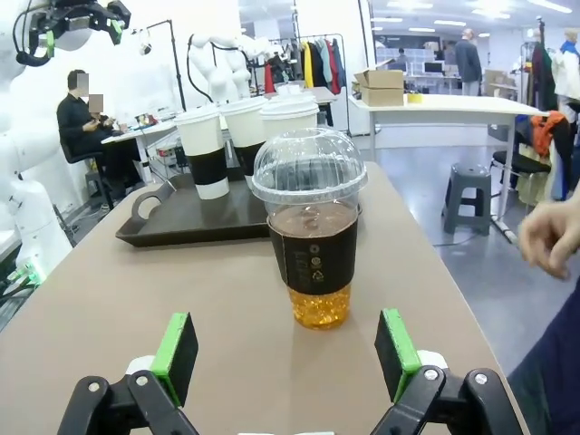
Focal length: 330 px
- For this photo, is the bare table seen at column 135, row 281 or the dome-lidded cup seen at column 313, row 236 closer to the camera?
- The dome-lidded cup.
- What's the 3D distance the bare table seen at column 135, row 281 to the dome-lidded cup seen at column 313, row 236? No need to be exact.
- ~29cm.
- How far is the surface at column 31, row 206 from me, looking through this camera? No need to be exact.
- ~58cm.
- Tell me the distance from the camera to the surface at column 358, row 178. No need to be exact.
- ~23cm.
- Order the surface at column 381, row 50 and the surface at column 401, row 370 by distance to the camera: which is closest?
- The surface at column 401, row 370.
